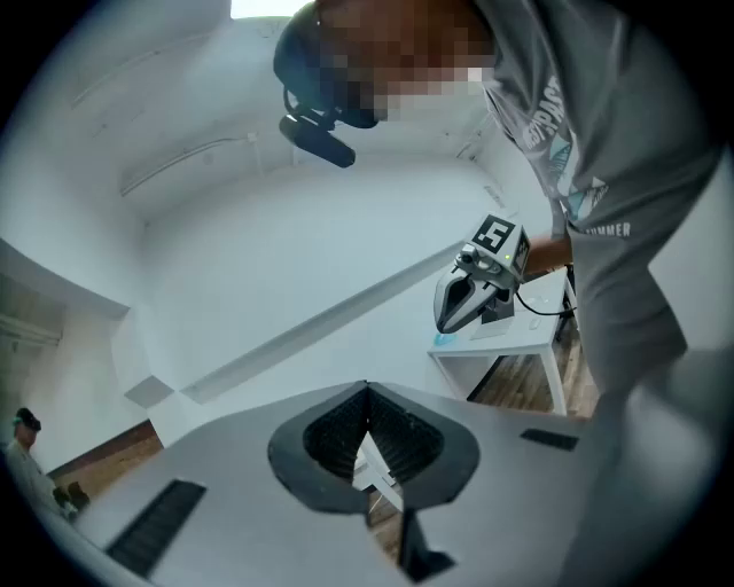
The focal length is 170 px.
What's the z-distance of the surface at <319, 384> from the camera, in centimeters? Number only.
114.2
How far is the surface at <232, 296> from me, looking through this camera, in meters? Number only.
0.959
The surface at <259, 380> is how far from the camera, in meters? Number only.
1.023
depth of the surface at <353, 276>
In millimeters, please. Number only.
1246
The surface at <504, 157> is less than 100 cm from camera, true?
no
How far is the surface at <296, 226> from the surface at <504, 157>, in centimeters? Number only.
312.3
